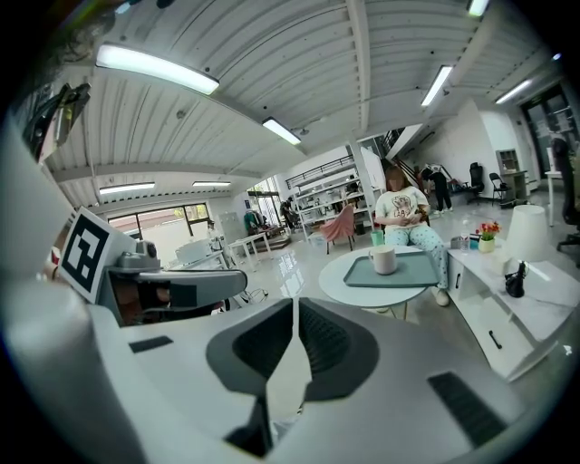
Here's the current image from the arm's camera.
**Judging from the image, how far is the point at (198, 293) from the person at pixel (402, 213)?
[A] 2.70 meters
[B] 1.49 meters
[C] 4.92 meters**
[B]

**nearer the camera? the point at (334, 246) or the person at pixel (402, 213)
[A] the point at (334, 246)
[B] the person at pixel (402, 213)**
[B]

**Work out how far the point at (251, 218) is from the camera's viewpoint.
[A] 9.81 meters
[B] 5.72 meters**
[B]

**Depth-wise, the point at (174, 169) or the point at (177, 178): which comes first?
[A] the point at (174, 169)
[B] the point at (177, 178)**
[A]

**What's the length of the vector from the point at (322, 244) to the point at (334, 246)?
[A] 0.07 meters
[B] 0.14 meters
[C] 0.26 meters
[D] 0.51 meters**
[D]

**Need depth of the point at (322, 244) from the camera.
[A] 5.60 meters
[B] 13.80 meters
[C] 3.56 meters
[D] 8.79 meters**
[C]

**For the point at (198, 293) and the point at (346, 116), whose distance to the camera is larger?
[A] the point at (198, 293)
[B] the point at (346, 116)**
[B]

